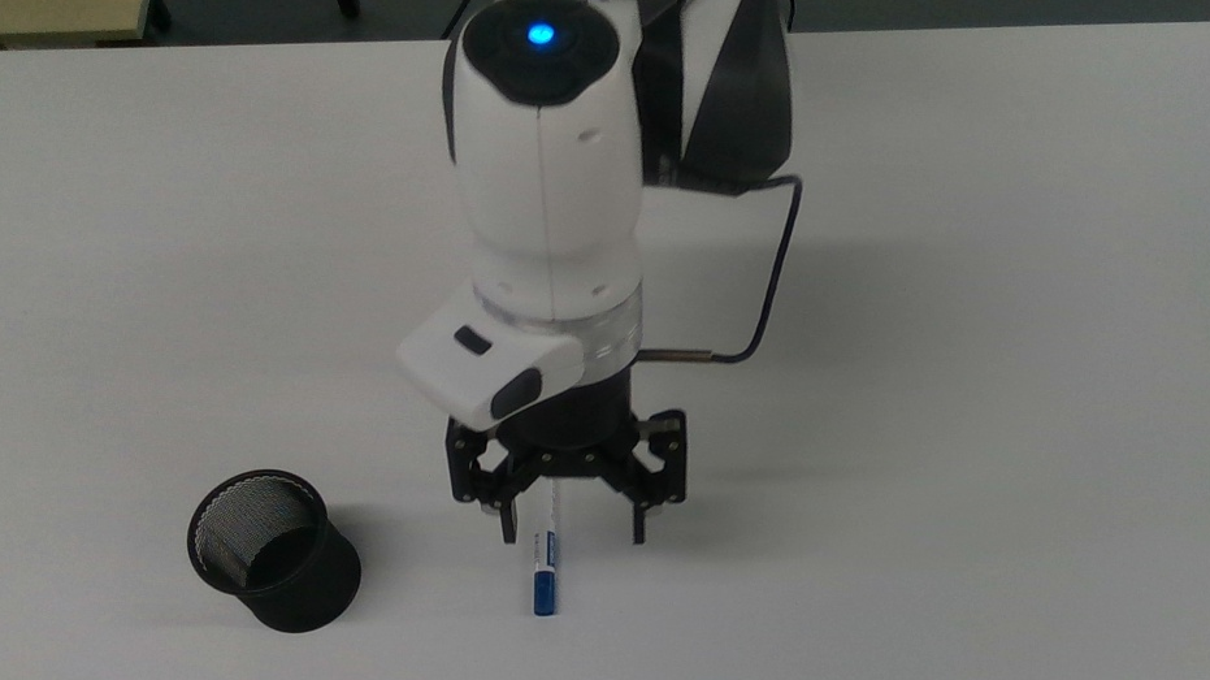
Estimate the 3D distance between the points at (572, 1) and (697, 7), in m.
0.092
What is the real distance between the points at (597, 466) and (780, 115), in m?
0.229
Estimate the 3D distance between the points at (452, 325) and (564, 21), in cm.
16.2
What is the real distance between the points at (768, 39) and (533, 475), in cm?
28.4
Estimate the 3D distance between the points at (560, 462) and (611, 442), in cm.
3.5
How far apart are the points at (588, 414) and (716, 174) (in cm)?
14.6
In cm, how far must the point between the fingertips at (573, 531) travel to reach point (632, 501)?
6.2
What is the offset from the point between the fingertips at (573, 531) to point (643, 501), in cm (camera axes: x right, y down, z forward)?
5.0, -2.1, -3.8
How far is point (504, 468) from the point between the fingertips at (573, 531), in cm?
6.8
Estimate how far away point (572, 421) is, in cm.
63.4
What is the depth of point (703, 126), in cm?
58.7
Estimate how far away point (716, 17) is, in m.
0.584
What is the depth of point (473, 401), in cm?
56.3
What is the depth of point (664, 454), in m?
0.694
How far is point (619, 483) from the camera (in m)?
0.704
